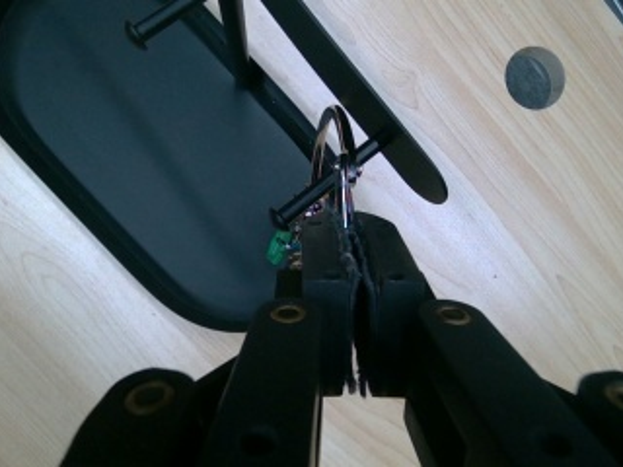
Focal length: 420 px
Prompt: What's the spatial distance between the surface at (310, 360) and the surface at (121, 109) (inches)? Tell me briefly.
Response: Around 11.6 inches, point to point.

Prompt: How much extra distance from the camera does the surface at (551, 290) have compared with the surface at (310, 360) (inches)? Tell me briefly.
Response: By about 10.7 inches.

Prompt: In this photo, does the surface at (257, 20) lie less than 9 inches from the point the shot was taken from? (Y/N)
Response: N

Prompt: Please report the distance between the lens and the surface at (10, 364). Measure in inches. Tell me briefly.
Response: I'd say 11.7 inches.

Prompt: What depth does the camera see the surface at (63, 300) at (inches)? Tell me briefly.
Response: Looks like 11.8 inches.

